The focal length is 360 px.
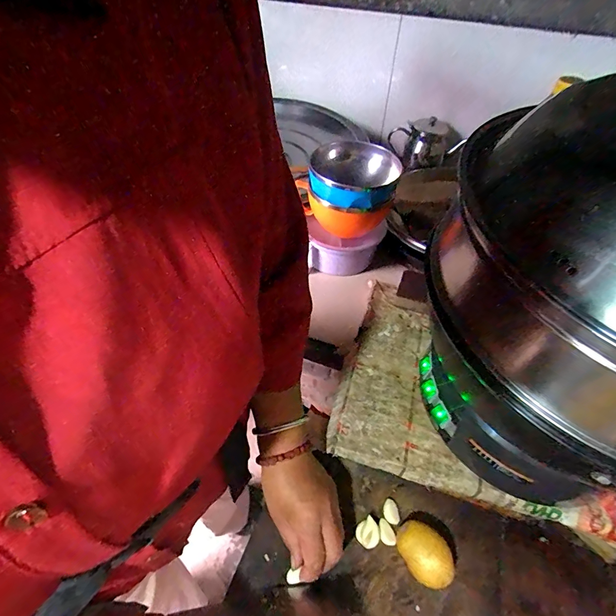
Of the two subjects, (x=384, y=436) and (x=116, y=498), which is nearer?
(x=116, y=498)

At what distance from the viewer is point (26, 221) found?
0.124 metres

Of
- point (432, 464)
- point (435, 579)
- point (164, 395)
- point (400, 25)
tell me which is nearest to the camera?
point (164, 395)

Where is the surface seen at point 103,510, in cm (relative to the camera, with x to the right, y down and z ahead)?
(-9.2, 9.1, 16.3)

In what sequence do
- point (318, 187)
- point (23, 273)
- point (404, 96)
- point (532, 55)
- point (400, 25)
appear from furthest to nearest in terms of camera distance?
point (404, 96) → point (400, 25) → point (532, 55) → point (318, 187) → point (23, 273)

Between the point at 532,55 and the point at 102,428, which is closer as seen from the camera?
the point at 102,428

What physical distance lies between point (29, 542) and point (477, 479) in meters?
0.427

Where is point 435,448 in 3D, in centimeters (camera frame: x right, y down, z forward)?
(15.8, 17.4, 44.8)

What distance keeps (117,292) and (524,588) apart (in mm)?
501

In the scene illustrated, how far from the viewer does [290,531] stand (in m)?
0.380

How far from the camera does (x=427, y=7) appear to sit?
2.394 feet

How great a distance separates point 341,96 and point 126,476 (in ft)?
3.213

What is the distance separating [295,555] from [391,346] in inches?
11.61

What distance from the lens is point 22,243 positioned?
12.6cm

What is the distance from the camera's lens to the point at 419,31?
75.6cm

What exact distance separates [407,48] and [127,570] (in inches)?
39.18

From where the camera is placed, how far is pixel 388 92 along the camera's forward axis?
871 millimetres

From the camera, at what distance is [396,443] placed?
45.3cm

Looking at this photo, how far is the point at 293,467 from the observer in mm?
402

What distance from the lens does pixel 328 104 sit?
93.5cm

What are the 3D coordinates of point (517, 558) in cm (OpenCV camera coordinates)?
(23.5, 28.1, 40.7)

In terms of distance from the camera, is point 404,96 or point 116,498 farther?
point 404,96

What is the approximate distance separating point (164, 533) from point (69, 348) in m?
0.230
